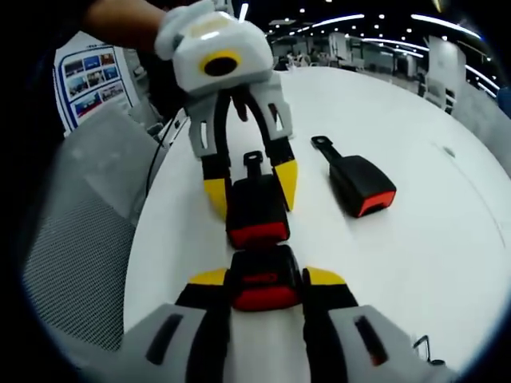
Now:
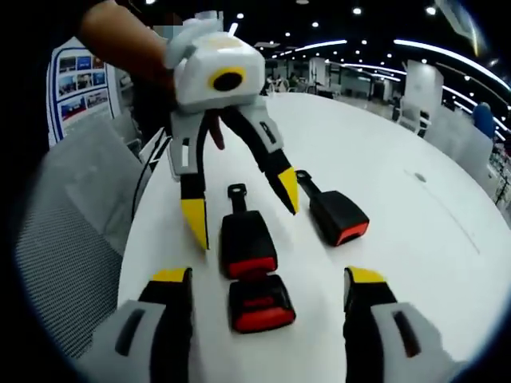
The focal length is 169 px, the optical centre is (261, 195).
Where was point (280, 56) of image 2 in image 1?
[298, 32]
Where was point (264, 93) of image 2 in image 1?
[284, 69]
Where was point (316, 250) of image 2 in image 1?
[335, 221]
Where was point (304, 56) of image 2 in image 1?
[323, 31]
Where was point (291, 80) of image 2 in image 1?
[311, 55]
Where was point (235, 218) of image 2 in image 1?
[246, 183]
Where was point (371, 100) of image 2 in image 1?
[396, 76]
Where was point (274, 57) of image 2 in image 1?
[291, 33]
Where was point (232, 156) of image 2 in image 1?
[252, 126]
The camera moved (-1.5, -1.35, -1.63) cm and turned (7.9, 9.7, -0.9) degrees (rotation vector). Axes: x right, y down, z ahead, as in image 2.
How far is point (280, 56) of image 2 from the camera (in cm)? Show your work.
In image 1: (298, 32)
Lens distortion: too large to triangulate
Depth by eye ≈ 476.2 cm
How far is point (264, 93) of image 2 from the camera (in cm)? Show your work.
In image 1: (284, 69)
Lens distortion: too large to triangulate
Depth by eye ≈ 122.2 cm
